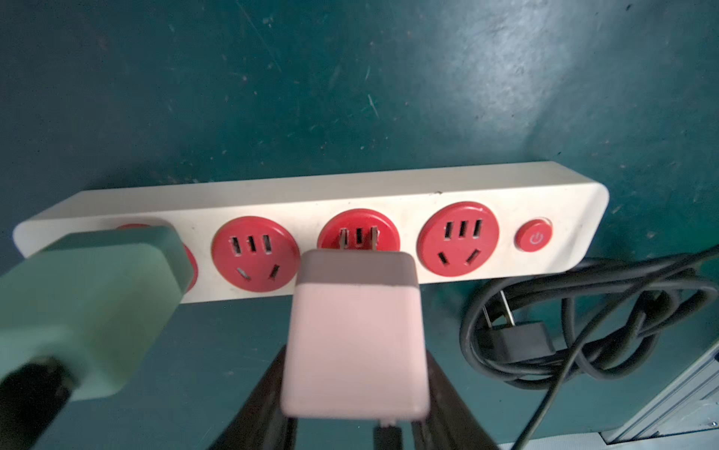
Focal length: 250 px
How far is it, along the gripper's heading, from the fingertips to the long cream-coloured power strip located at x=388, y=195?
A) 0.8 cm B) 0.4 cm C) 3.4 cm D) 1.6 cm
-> C
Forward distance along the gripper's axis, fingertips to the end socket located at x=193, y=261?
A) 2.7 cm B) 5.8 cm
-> A
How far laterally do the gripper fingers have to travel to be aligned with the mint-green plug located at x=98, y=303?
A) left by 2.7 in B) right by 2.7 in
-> A
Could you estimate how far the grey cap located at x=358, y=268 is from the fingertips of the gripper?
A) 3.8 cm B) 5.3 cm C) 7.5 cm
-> A
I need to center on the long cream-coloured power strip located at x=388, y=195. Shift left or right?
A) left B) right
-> B
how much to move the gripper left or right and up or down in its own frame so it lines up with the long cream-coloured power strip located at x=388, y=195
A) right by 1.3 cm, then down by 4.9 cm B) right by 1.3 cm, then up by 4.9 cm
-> B
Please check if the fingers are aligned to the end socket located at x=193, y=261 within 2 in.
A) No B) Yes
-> A
